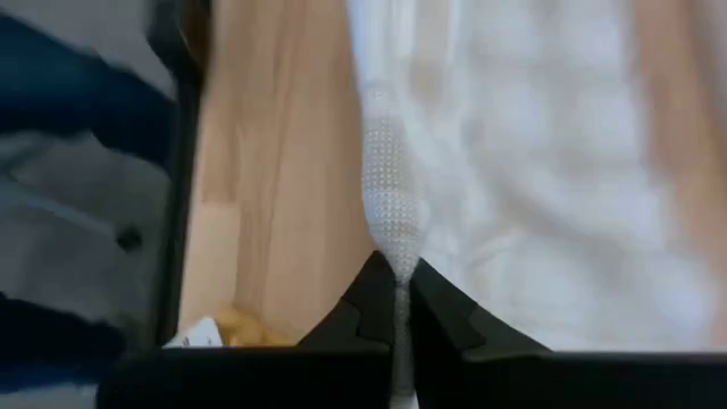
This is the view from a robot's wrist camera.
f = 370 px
Depth reading at the spot at (x=273, y=301)? Roughly is fine.
=> 256 mm
What is the depth value of the spot at (x=644, y=301)? Roughly is fine.
=> 269 mm
how far away is the spot at (x=191, y=191) from the spot at (x=704, y=341)
Roughly is fine.
=> 389 mm
please estimate depth for the spot at (x=191, y=191)
Roughly is fine.
=> 273 mm
Please tell me the depth of the spot at (x=306, y=205) as seen from the camera. Roughly is fine.
=> 275 mm
